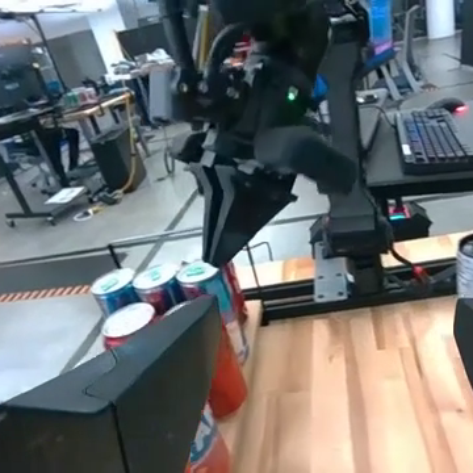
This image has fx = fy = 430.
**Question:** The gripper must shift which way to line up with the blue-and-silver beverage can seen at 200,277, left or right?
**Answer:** Left.

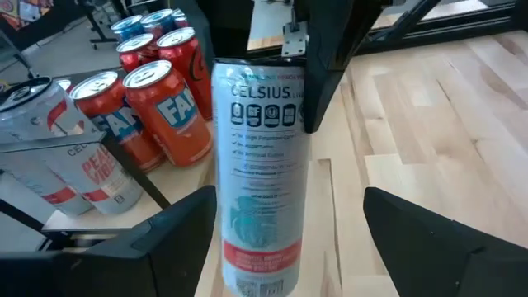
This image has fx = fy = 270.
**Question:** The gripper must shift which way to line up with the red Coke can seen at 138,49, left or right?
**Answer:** Left.

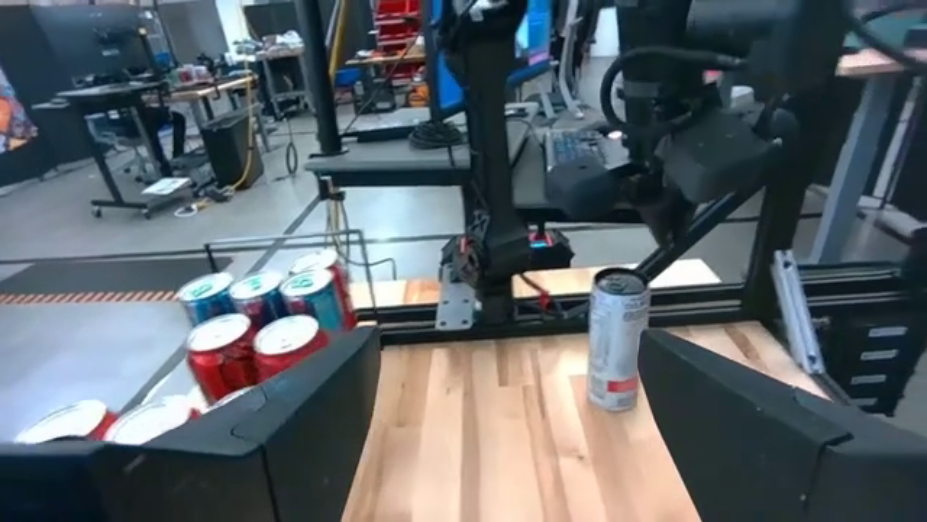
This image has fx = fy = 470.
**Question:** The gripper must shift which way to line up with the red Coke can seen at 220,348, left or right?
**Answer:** Left.

